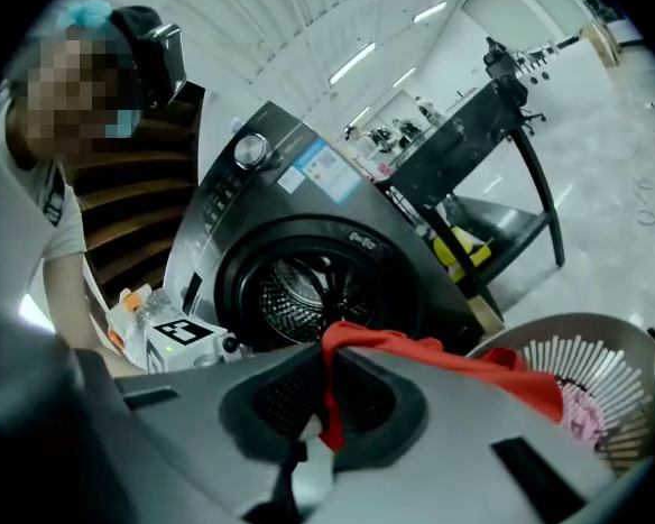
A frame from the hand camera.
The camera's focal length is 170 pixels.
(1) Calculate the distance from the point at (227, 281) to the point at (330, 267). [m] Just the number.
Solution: 0.536
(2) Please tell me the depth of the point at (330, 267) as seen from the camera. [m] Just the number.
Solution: 0.829
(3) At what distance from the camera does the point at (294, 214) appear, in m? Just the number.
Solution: 0.286
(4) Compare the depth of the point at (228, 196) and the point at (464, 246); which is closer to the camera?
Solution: point at (228, 196)
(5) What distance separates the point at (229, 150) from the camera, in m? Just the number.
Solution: 0.262
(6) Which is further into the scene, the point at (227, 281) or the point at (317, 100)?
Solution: point at (317, 100)
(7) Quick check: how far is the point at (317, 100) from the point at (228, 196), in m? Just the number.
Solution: 3.978
